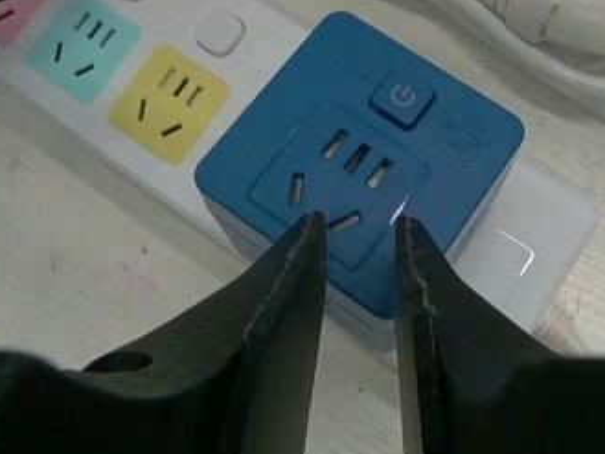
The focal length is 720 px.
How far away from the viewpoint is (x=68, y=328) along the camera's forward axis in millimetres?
285

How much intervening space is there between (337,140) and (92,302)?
0.150 meters

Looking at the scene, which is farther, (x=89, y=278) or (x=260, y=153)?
(x=89, y=278)

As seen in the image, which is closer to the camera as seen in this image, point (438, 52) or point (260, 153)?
point (260, 153)

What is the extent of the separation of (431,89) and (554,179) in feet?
0.249

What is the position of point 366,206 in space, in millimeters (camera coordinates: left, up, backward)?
(-15, 5, -165)

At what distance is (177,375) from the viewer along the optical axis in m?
0.074

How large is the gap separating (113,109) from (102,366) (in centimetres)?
19.7

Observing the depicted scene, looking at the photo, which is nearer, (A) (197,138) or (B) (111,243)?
(A) (197,138)

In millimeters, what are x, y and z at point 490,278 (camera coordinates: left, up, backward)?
(-59, -16, -223)

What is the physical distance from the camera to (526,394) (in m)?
0.041

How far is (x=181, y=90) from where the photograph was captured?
10.07 inches

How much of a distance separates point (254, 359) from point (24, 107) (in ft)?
0.805

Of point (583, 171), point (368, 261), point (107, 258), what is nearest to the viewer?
point (368, 261)

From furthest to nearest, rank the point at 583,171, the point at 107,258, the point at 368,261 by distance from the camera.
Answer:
the point at 107,258
the point at 583,171
the point at 368,261

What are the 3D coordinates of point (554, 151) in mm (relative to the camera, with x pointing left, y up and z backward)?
(-92, 27, -252)

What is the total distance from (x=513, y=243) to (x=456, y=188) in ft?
0.219

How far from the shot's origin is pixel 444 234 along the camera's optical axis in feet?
0.533

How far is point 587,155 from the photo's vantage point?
250 millimetres

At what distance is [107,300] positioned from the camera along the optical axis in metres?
0.283

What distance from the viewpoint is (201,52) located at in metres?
0.257

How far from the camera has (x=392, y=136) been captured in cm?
16.9
